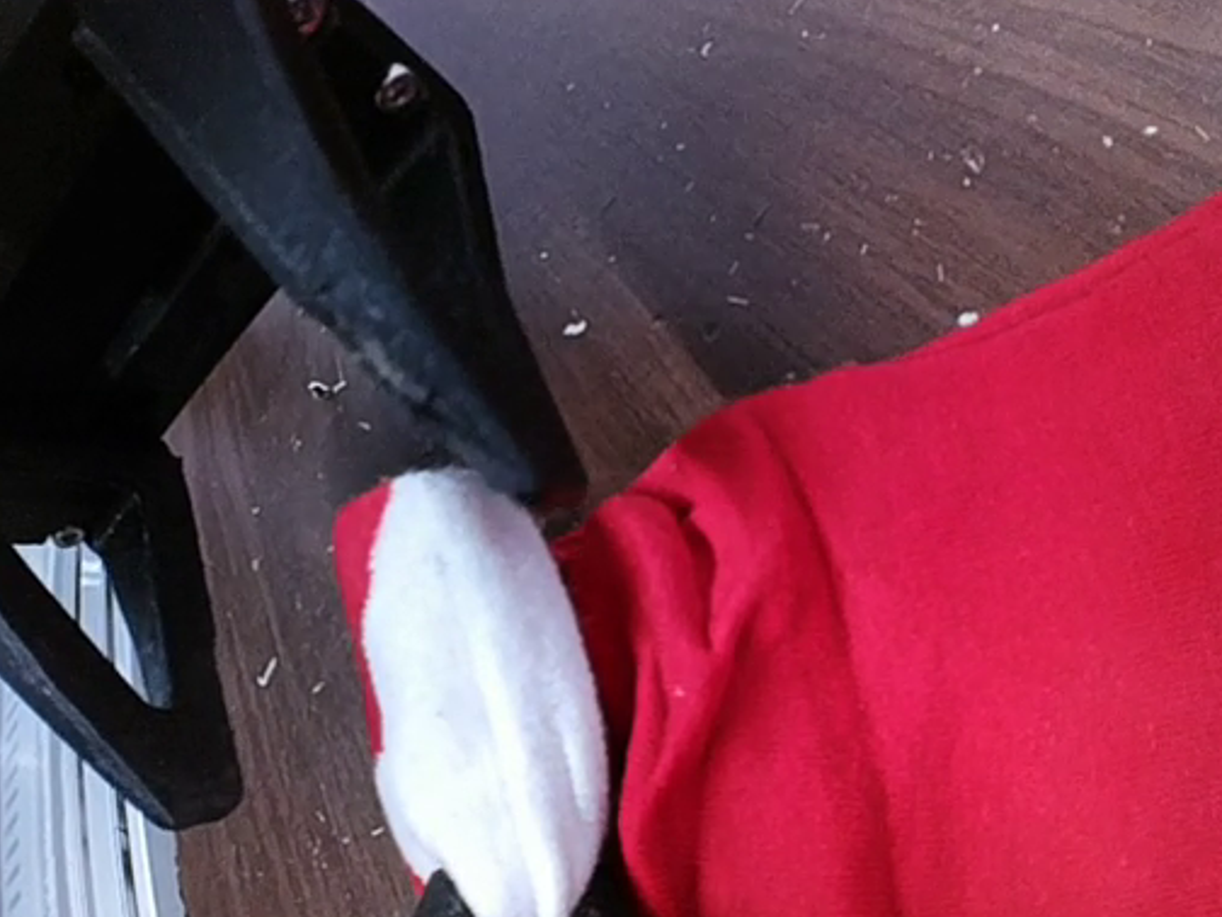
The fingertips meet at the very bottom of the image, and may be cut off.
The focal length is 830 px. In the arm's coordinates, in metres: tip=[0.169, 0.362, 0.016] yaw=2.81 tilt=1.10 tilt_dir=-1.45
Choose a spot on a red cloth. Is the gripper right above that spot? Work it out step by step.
Red cloth: pixel (929, 619)
Going straight down, the gripper lands at: (600, 901)
Error right in the picture ≈ 0.051 m
Error up in the picture ≈ 0.026 m
Picture right, in the arm's axes = (cos(yaw), sin(yaw)) = (cos(2.81), sin(2.81)) = (-0.946, 0.326)
Picture up, in the arm's axes = (-sin(yaw), cos(yaw)) = (-0.326, -0.946)
Move = error right * picture right + error up * picture up = 0.051 * (-0.946, 0.326) + 0.026 * (-0.326, -0.946) = (-0.057, -0.008) m
Goal = tip + move = (0.169, 0.362) + (-0.057, -0.008) = (0.112, 0.354) m
Length of the move = sqrt((-0.057)^2 + (-0.008)^2) = 0.058 m
Lined up (within 0.02 m)? 0.058 >= 0.02, so no
